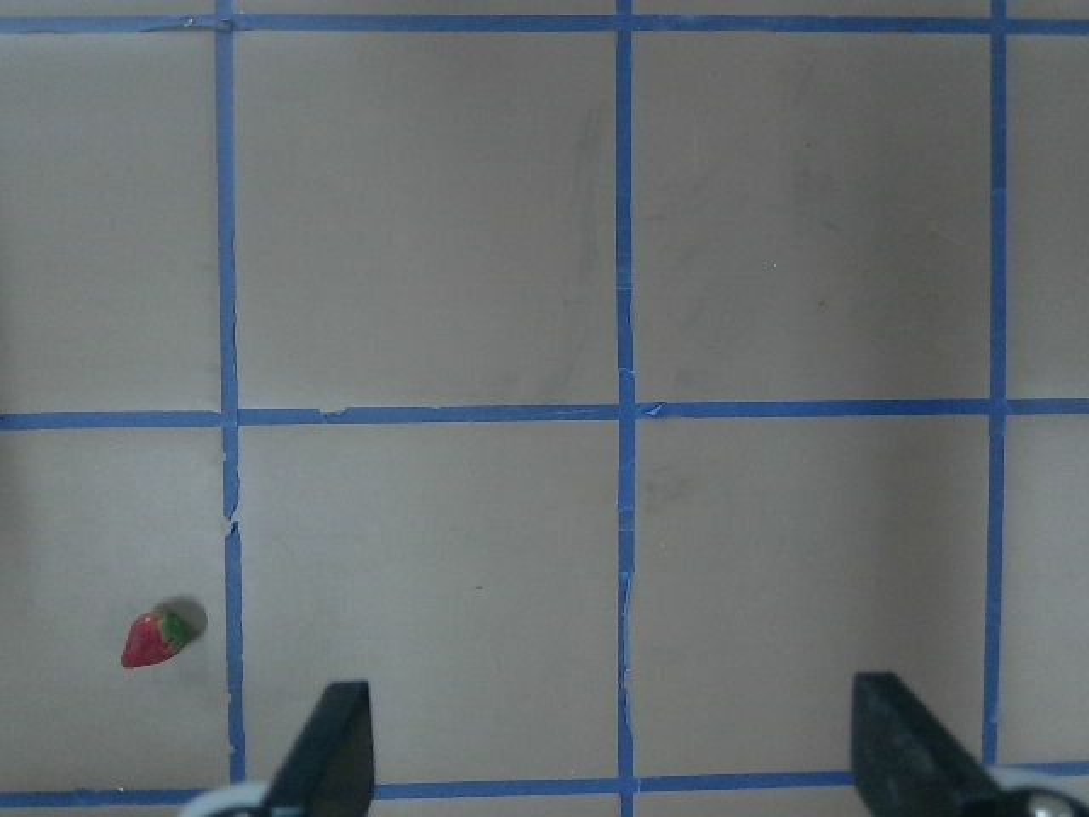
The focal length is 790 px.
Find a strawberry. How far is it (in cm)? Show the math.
Pixel: (160, 630)
Endpoints: (133, 623), (167, 657)
Size in the image = √((167 − 133)² + (657 − 623)²) = 48 px
Actual size ≈ 2.8 cm
Depth = focal length × actual size / size in the image = 790 × 2.8 / 48 = 46.1 cm
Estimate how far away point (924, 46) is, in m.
0.491
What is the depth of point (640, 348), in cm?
49.2
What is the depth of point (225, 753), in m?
0.491
